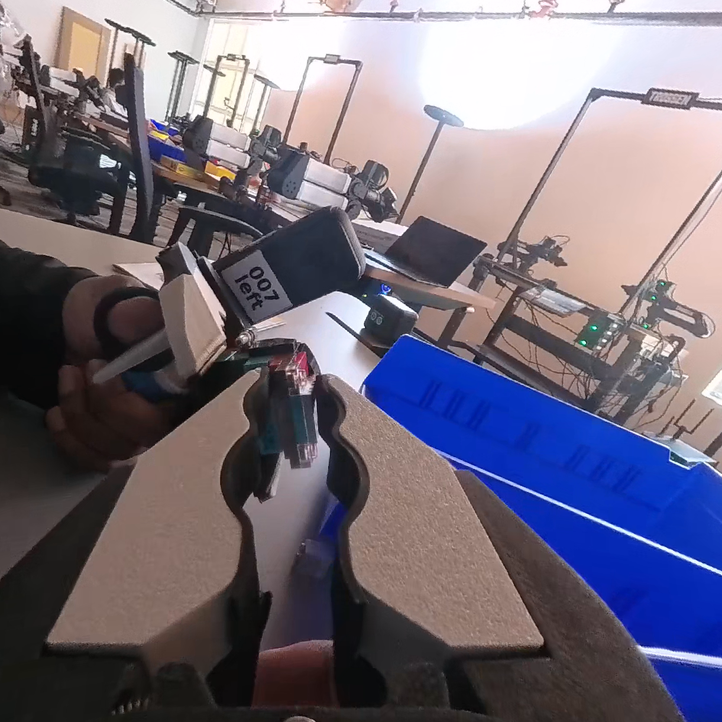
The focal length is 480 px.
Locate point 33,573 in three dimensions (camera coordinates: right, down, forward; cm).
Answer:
(-5.0, 3.2, 6.3)

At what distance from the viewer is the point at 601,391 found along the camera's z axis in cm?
287.5

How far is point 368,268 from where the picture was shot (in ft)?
4.93

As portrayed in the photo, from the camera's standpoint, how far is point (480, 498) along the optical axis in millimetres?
91

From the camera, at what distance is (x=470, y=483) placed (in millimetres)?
95

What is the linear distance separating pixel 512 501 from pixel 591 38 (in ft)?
15.81

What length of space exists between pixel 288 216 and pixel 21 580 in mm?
1950

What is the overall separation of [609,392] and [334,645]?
9.827 feet

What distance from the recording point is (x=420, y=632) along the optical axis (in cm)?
6.4

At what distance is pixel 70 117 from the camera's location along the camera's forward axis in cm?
352.5

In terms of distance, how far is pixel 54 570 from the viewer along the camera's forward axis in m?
0.06

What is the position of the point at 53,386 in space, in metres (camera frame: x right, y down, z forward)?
(-0.180, 0.015, 0.257)

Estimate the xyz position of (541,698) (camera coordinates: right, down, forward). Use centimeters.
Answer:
(2.2, 4.2, 5.8)

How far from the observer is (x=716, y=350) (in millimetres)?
3472

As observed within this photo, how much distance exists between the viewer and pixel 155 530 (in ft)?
0.24
